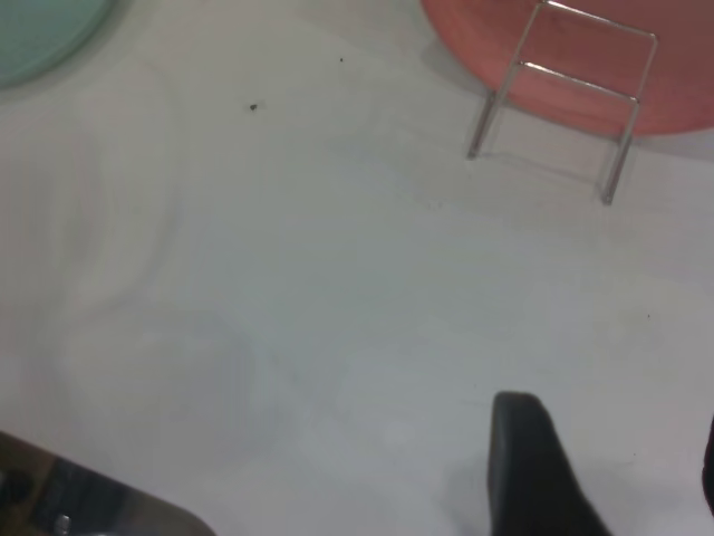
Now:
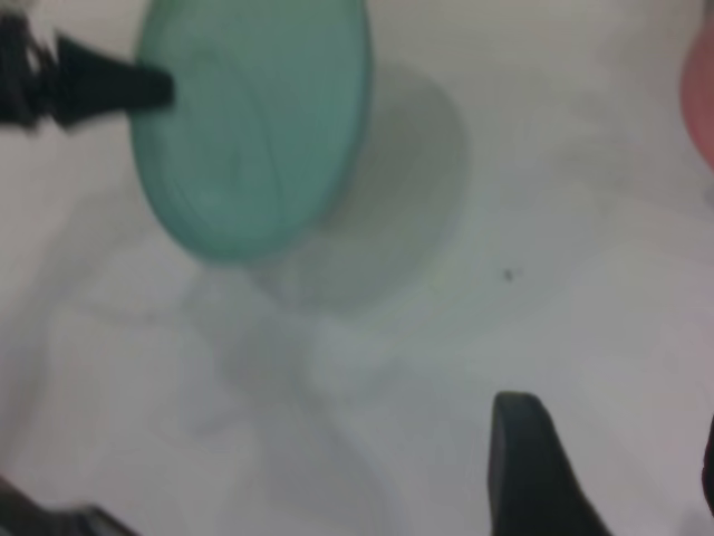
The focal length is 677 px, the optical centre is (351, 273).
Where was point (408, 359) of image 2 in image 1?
[155, 186]
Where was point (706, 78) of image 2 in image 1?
out of view
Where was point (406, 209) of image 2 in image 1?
[159, 42]
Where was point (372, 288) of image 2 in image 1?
[119, 117]
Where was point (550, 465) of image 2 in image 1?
on the gripper
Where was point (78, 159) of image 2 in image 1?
out of view
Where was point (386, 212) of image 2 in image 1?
[137, 43]
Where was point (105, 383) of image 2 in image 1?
out of view
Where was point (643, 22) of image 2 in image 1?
out of view
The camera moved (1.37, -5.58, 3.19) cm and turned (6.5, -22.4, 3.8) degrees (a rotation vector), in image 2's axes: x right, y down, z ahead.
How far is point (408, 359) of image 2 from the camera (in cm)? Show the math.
Same point in image 1: (155, 186)
Lens distortion: small
With the camera's turn undone = (155, 186) rotated by (-6.5, 22.4, -3.8) degrees = (423, 270)
Parallax in y = 270 - 359 = -89 px
Pixels from centre = 270 - 273 = -3 px
Depth = (focal length * move down - pixels from centre * move ahead) / parallax = (677 * (-5.58) - (-3) * 3.19) / (-89) = (-3777.66 - (-9.57)) / (-89) = -3768.09 / (-89) = 42.3 cm
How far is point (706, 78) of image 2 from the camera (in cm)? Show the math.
Same point in image 1: out of view, so can't triangulate
Depth by eye ≈ 30.8 cm
